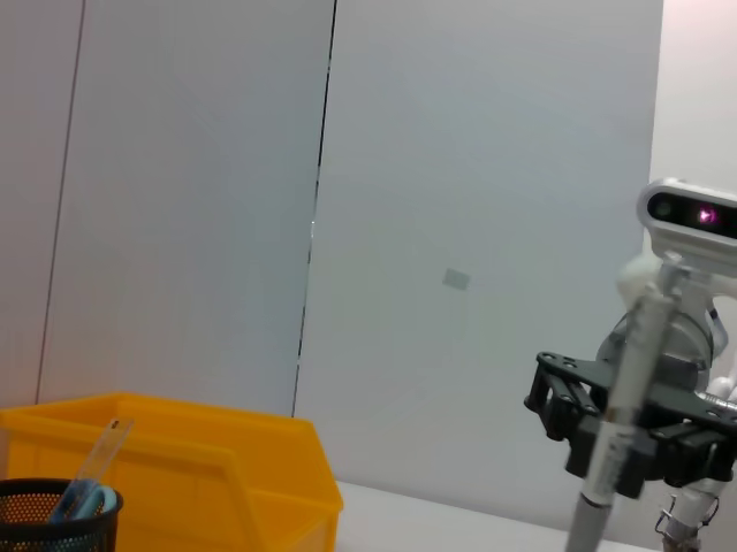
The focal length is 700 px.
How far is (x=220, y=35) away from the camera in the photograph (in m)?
0.73

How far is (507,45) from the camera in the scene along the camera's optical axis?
856 mm

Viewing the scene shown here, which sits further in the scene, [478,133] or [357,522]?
[478,133]

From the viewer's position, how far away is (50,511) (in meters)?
0.40

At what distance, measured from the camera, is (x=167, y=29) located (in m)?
0.65

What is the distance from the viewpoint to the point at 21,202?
0.52 metres

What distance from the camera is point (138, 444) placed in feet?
1.53

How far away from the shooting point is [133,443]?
1.530 ft

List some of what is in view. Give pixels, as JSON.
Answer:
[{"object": "clear ruler", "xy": [105, 450]}]

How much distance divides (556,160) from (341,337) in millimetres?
344

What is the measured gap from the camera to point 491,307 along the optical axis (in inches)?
33.13

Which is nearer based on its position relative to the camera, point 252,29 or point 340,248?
point 252,29

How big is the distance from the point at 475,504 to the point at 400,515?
114 millimetres

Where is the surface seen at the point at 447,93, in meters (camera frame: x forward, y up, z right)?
(0.878, 0.232, 0.108)

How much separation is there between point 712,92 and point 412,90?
3.410 feet

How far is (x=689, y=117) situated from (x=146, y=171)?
4.580 feet

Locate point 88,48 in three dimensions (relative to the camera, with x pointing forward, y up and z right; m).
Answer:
(0.568, 0.185, -0.219)

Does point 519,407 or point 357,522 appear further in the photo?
point 519,407
